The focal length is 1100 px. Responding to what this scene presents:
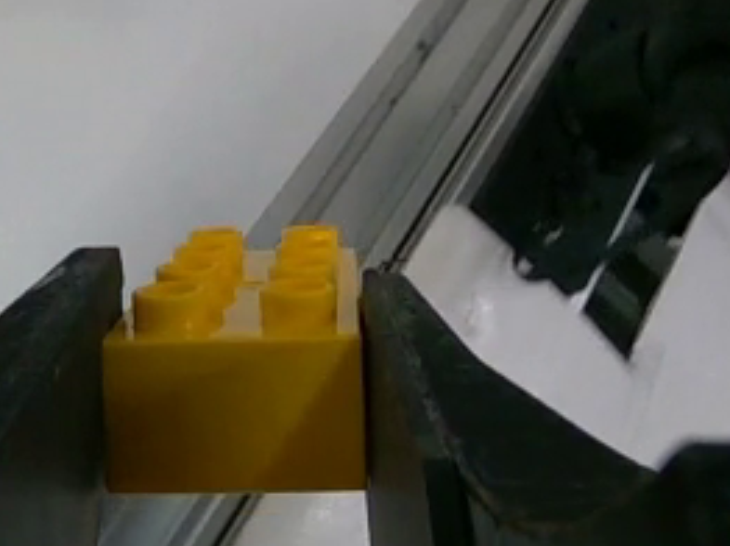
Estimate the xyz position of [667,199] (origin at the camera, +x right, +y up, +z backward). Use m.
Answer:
(0.156, 0.039, -0.580)

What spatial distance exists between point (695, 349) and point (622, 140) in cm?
12.0

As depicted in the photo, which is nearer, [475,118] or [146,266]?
[146,266]

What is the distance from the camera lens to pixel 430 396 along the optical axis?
0.318ft

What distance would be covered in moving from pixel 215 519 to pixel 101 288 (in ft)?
1.088

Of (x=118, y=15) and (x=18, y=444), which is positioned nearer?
(x=18, y=444)

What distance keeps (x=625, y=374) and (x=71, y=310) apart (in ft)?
1.539

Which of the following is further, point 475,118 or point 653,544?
point 475,118

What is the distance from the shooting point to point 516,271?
1.741 feet

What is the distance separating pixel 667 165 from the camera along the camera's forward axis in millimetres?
563

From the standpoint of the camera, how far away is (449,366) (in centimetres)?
10.4

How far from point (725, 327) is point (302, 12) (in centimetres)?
28.0

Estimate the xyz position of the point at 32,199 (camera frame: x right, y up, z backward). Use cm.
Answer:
(-13.3, 2.9, -42.7)

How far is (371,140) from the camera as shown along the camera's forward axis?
20.66 inches

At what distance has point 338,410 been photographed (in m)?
0.132

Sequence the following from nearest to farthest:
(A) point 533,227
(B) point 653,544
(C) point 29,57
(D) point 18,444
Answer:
(B) point 653,544
(D) point 18,444
(C) point 29,57
(A) point 533,227

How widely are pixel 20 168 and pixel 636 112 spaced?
283mm

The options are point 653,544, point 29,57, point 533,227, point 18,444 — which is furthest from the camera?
point 533,227

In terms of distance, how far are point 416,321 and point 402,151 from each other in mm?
421

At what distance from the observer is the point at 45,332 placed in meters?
0.110

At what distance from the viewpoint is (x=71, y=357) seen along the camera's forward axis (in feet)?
0.358

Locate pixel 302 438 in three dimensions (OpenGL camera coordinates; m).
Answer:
(-0.008, -0.019, -0.133)

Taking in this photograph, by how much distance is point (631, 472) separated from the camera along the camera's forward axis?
0.081 m
